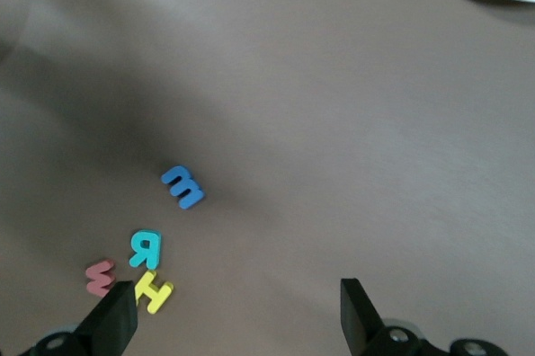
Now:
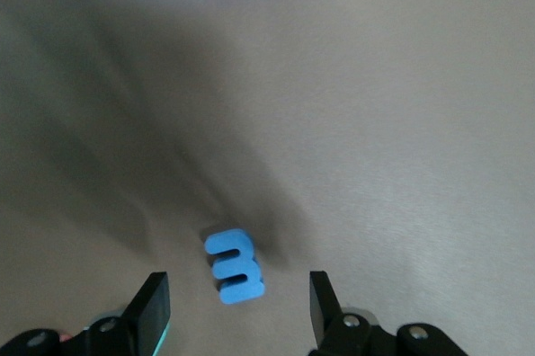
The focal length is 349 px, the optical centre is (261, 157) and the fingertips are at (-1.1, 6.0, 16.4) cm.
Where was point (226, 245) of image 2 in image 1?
[172, 175]
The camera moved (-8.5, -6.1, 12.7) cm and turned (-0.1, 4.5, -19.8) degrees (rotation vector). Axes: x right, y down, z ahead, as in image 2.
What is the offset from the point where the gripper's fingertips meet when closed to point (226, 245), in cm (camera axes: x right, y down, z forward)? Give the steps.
Match in image 1: (172, 175)
Lens distortion: small
Corrected for the turn = (172, 175) rotated by (0.1, -4.5, 19.8) degrees = (142, 138)
Parallax in y = 138 - 245 = -107 px
Pixels from centre = 138 - 157 = -19 px
Depth = (focal length · move down - pixels from centre · move ahead) / parallax = (349 · (-6.1) - (-19) · 12.7) / (-107) = (-2128.9 - (-241.3)) / (-107) = -1887.6 / (-107) = 17.6 cm
Right of the camera = (x - centre x) · depth / focal length = (226 - 261) · 17.6 / 349 = -1.8 cm
Down from the camera = (y - centre y) · depth / focal length = (245 - 157) · 17.6 / 349 = 4.4 cm
From the fingertips = (right, down, depth) - fingertips = (-1.8, 4.4, 17.6) - (-1.1, 6.0, 16.4) = (-0.7, -1.6, 1.2) cm
Is that point where the fingertips would close? maybe
